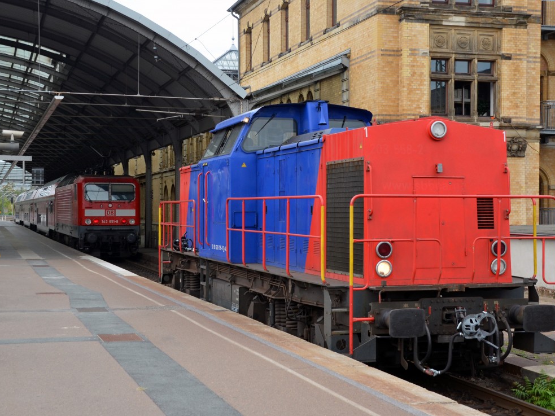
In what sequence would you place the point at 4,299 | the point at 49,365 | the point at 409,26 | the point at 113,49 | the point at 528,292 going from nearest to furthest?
the point at 49,365 < the point at 528,292 < the point at 4,299 < the point at 409,26 < the point at 113,49

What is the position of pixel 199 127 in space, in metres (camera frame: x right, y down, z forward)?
(-3.28, -3.37, 26.66)

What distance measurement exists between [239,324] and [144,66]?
1776 cm

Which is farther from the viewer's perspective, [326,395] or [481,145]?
[481,145]

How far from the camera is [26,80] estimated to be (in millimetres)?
33721

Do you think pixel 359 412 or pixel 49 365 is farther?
pixel 49 365

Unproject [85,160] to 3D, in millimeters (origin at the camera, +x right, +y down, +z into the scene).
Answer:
(-15671, -3917, 52090)

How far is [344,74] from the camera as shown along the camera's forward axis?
857 inches

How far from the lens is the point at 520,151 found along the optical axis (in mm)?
20971

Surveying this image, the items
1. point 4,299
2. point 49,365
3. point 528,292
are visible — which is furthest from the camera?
point 4,299

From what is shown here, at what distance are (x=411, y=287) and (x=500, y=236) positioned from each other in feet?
4.24

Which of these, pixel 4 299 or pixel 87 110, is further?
pixel 87 110

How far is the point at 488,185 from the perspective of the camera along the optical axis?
7736 mm

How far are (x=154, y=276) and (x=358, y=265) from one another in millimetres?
15176

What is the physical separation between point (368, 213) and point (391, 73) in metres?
14.0

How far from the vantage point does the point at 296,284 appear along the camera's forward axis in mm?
8165

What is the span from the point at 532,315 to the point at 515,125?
15.3 metres

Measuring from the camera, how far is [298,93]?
83.3 feet

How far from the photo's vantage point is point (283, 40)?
27641mm

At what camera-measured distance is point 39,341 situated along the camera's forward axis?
7.53m

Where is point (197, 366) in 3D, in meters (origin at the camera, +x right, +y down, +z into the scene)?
(-0.80, 1.59, 6.38)

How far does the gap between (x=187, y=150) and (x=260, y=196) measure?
2782 cm

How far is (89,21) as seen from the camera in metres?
21.6
